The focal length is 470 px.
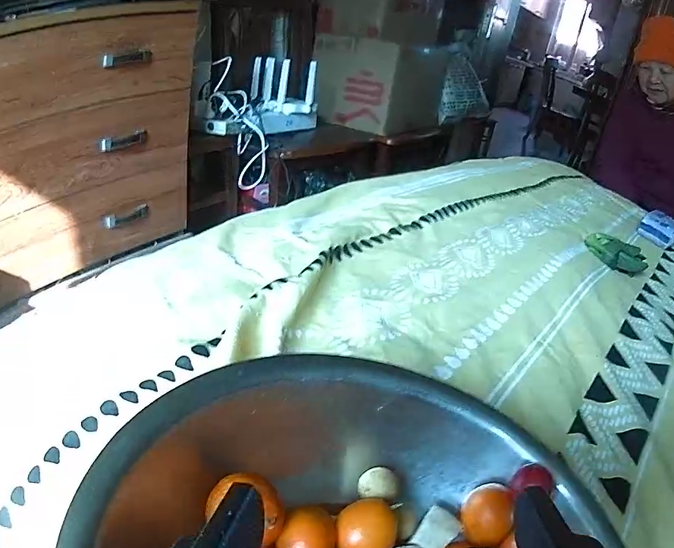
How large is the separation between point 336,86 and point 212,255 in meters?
1.179

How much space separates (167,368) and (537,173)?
0.946 meters

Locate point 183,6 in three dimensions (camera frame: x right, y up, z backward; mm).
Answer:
(-333, 581, -836)

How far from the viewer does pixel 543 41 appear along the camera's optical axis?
4.569 m

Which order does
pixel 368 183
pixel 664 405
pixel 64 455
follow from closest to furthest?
pixel 64 455 → pixel 664 405 → pixel 368 183

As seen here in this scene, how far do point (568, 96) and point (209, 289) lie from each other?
4.694m

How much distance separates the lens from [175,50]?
2.893ft

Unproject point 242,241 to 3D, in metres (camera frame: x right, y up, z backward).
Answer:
(-0.103, 0.038, -0.504)

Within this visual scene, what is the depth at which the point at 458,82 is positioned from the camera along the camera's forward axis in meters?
1.743

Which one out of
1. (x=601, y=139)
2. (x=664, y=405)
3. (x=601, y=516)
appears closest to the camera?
(x=601, y=516)

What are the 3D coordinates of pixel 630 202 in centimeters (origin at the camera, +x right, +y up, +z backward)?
(74.6, 22.3, -103.7)

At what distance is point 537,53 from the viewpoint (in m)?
4.673

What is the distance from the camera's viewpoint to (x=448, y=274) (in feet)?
1.715

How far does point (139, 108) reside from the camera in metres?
0.886

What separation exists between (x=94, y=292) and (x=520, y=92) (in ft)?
18.062

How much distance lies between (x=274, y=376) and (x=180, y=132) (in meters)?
0.914

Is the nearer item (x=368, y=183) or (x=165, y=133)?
(x=368, y=183)

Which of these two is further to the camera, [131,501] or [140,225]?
[140,225]

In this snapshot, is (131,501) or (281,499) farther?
(281,499)

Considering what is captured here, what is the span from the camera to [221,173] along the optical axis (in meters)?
1.249

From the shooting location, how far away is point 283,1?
1.391 meters

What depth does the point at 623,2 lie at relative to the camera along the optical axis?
336.4 cm

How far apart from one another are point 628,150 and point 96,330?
144.3cm
